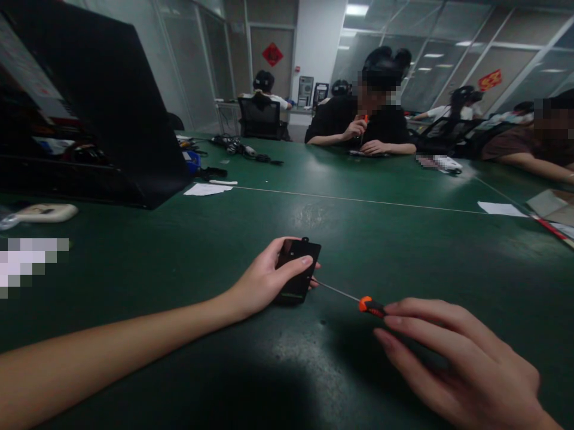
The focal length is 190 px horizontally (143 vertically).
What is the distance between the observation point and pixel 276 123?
2191mm

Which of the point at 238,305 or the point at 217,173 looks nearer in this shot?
the point at 238,305

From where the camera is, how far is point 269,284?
0.22m

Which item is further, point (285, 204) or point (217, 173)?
point (217, 173)

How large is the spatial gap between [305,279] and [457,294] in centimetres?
25.1

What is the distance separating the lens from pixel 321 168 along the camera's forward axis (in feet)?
2.34

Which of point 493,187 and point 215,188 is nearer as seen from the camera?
point 215,188

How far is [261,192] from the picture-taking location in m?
0.53

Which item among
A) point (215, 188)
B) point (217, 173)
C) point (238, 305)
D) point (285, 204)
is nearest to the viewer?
point (238, 305)

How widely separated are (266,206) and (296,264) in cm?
26.6

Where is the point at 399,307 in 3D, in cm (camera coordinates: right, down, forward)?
(9.1, 9.9, 14.8)

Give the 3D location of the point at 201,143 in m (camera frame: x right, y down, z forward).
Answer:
(-0.363, -0.403, 0.827)

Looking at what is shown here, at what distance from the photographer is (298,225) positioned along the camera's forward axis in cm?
41.3

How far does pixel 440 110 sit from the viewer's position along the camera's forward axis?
6.714 ft

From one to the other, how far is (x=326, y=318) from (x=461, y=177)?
2.929ft

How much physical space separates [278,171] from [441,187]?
570 millimetres

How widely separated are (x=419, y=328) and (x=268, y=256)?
0.18 meters

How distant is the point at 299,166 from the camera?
28.13 inches

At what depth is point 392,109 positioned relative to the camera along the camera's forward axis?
0.93 m

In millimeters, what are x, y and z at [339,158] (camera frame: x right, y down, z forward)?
(241, -345, 854)

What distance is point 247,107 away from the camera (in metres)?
2.11

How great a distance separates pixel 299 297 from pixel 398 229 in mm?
307

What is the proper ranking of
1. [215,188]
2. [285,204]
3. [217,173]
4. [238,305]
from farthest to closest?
[217,173]
[215,188]
[285,204]
[238,305]
